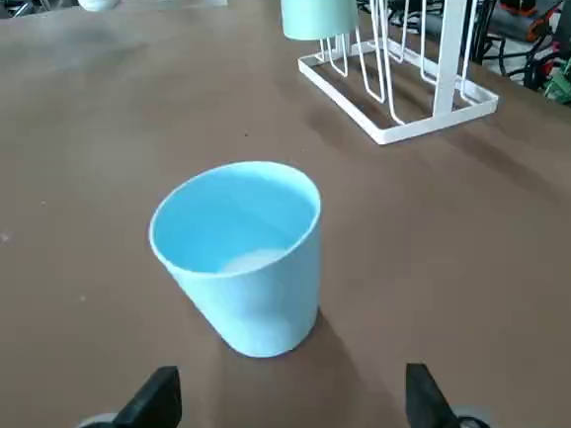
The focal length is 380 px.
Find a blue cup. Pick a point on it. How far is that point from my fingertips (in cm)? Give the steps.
Where the fingertips would meet: pixel (296, 367), depth ≈ 15.6 cm
Blue cup: pixel (235, 233), depth ≈ 21.8 cm
Forward = object depth - fingertip depth = 21.8 - 15.6 = 6.2 cm
Right of the fingertips ≈ -3.8 cm
Down from the fingertips ≈ -5.4 cm
Total distance = √(forward² + right² + down²) = √(6.2² + (-3.8)² + (-5.4)²) = 9.1 cm
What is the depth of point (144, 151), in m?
0.384
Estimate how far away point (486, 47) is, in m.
0.494
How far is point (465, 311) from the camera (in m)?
0.215
